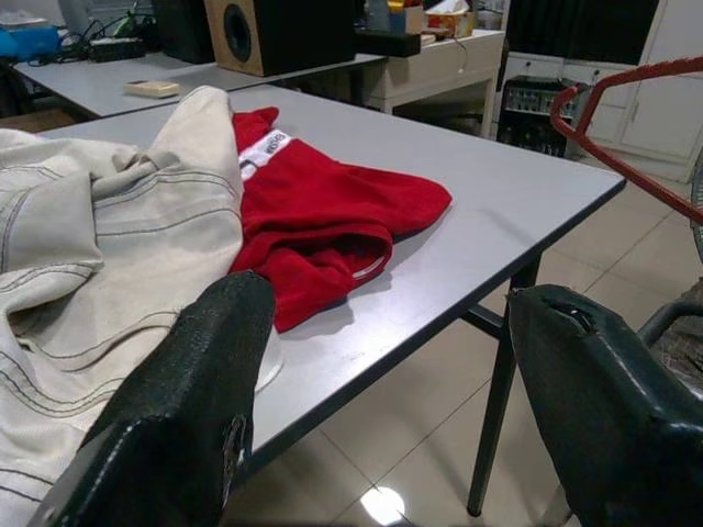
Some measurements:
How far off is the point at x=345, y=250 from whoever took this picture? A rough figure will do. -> 0.34 m
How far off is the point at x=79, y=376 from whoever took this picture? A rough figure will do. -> 0.21 m
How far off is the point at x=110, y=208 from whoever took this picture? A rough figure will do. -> 0.33 m
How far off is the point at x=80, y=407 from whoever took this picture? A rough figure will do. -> 0.19 m
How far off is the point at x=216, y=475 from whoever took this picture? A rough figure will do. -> 0.07 m
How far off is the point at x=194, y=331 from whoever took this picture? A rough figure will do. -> 0.07 m
